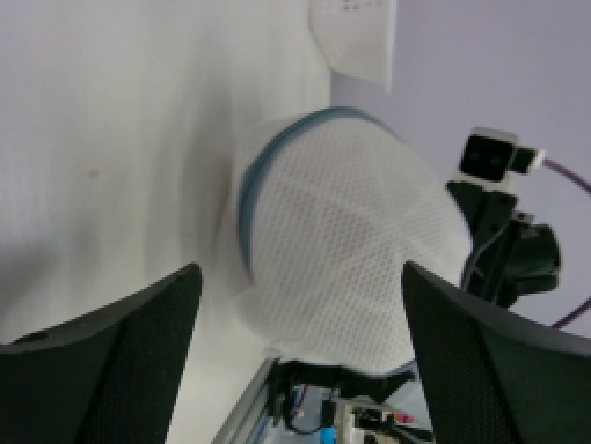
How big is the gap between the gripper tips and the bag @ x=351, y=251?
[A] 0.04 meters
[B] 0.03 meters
A
